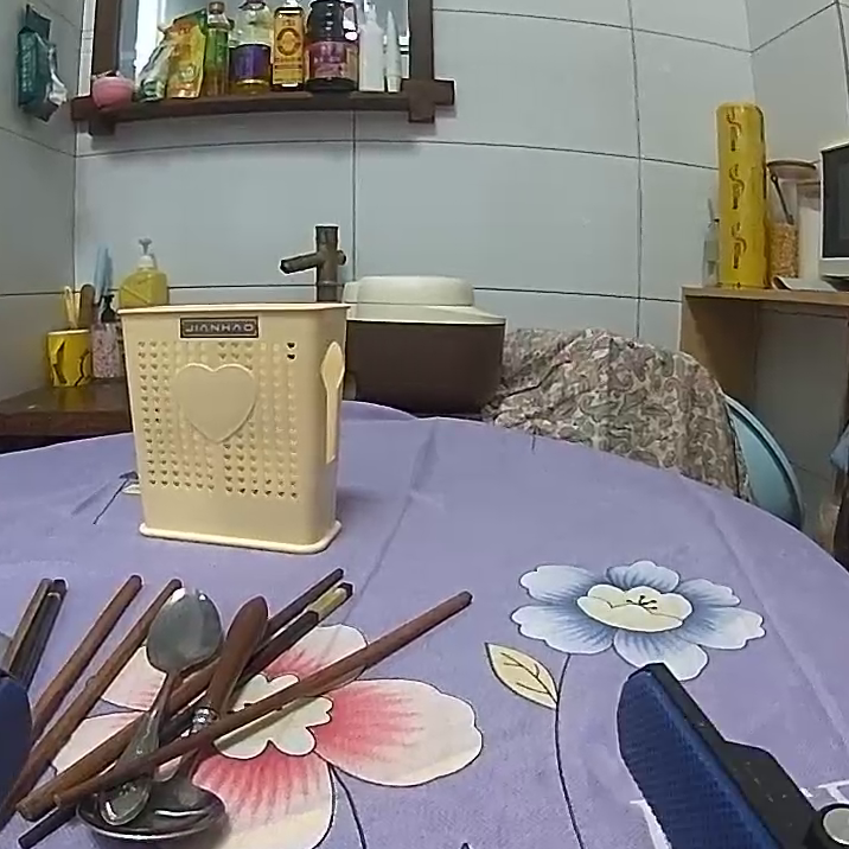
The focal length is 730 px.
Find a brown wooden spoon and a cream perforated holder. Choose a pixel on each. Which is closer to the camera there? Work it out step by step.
Brown wooden spoon: pixel (237, 646), depth ≈ 30.8 cm
Cream perforated holder: pixel (237, 427), depth ≈ 45.1 cm
Compare the depths: 30.8 < 45.1
Closer: brown wooden spoon
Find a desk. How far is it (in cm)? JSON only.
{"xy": [561, 528], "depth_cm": 49.5}
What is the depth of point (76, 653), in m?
0.32
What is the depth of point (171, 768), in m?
0.24
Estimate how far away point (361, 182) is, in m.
1.37
